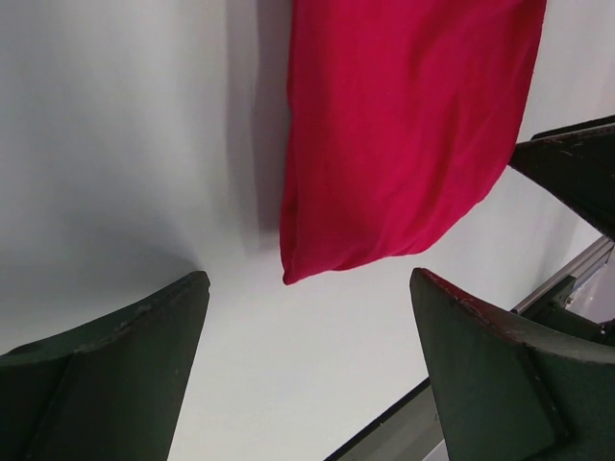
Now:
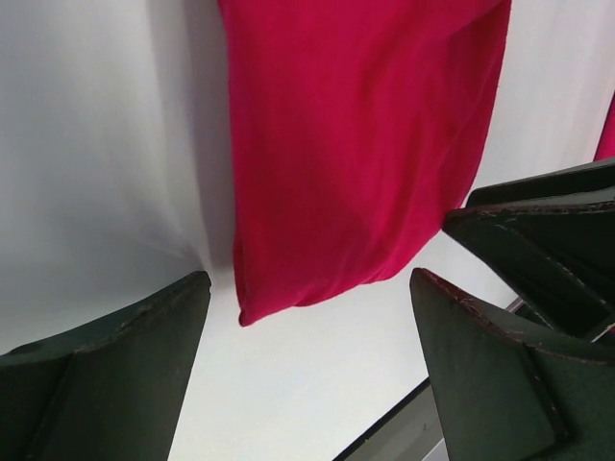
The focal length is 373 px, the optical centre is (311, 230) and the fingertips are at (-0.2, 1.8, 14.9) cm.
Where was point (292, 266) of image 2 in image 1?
[339, 226]
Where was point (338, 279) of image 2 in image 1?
[380, 242]
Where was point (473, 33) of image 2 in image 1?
[511, 16]
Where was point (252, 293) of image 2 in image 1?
[302, 248]
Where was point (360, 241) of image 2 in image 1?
[400, 210]
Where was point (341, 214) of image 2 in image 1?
[385, 181]
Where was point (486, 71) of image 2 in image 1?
[521, 56]
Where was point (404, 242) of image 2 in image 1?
[438, 215]
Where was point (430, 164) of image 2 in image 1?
[465, 143]
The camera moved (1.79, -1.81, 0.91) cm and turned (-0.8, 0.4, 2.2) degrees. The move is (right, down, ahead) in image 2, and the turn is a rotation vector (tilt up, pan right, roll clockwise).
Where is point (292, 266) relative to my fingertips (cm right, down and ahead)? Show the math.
Same point in image 1: (339, 226)
Lens distortion: small
Without the rotation = (339, 226) rotated by (0.8, -0.4, -2.2) degrees = (336, 220)
Parallax in y = 220 - 266 = -46 px
Pixels from centre = 220 - 230 = -10 px
Depth = (focal length * move down - pixels from centre * move ahead) / parallax = (373 * (-1.81) - (-10) * 0.91) / (-46) = (-675.13 - (-9.1)) / (-46) = -666.03 / (-46) = 14.5 cm
Right of the camera = (x - centre x) * depth / focal length = (292 - 311) * 14.5 / 373 = -0.7 cm
Down from the camera = (y - centre y) * depth / focal length = (266 - 230) * 14.5 / 373 = 1.4 cm
From the fingertips = (right, down, depth) - fingertips = (-0.7, 1.4, 14.5) - (-0.2, 1.8, 14.9) = (-0.5, -0.4, -0.4) cm
Is that point where the fingertips would close? yes
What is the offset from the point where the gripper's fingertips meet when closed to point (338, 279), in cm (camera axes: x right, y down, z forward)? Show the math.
Same point in image 1: (380, 242)
Lens distortion: small
Without the rotation = (380, 242) rotated by (0.8, -0.4, -2.2) degrees = (378, 234)
Parallax in y = 234 - 279 = -45 px
Pixels from centre = 234 - 230 = 4 px
Depth = (focal length * move down - pixels from centre * move ahead) / parallax = (373 * (-1.81) - 4 * 0.91) / (-45) = (-675.13 - 3.64) / (-45) = -678.77 / (-45) = 15.1 cm
Right of the camera = (x - centre x) * depth / focal length = (338 - 311) * 15.1 / 373 = 1.1 cm
Down from the camera = (y - centre y) * depth / focal length = (279 - 230) * 15.1 / 373 = 2.0 cm
From the fingertips = (right, down, depth) - fingertips = (1.1, 2.0, 15.1) - (-0.2, 1.8, 14.9) = (1.3, 0.2, 0.2) cm
Is that point where the fingertips would close? yes
